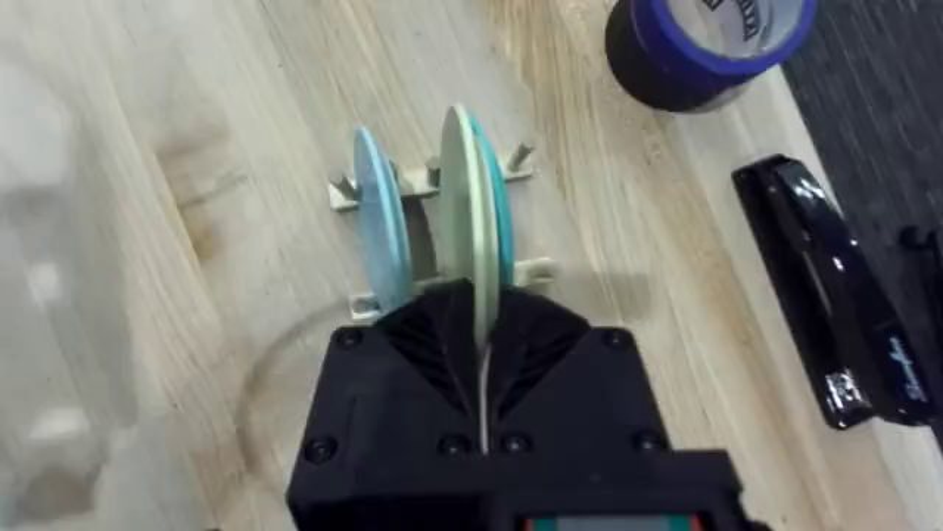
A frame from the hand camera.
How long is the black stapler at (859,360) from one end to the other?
about 6.6 inches
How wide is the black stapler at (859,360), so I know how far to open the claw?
about 2.3 inches
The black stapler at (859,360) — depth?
about 12.5 inches
